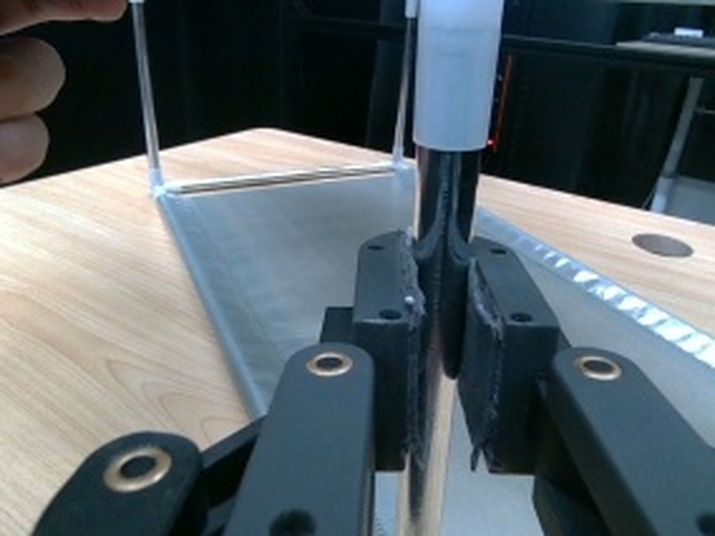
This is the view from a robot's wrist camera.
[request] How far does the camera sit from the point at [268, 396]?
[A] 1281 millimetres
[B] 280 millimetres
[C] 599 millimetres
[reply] [B] 280 millimetres
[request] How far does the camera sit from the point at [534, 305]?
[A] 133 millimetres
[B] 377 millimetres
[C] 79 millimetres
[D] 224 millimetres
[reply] [C] 79 millimetres
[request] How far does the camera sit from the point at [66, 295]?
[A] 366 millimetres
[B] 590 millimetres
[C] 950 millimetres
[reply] [A] 366 millimetres
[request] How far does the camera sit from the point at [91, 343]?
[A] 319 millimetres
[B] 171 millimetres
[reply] [A] 319 millimetres
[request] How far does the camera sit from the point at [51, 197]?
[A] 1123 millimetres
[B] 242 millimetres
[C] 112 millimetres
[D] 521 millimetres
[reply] [D] 521 millimetres
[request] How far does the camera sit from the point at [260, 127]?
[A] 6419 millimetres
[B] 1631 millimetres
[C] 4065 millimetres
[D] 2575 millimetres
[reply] [B] 1631 millimetres
